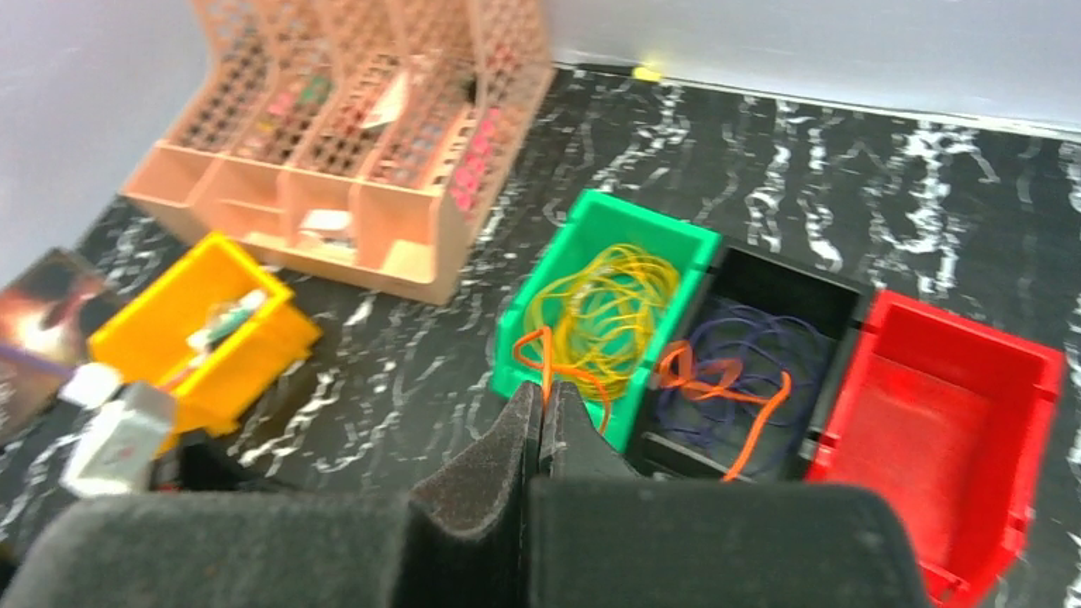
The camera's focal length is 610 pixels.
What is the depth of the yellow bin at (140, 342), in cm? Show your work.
Actual size ≈ 13.5 cm
Edge pixels: (151, 286), (252, 401)
Size in the image = sqrt((252 - 151)^2 + (401 - 286)^2) = 153 px
Distance = focal length * actual size / size in the image = 610 * 13.5 / 153 = 53.8 cm
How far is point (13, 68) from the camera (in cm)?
62.6
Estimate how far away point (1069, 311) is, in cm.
48.9
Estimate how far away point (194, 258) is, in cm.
54.5
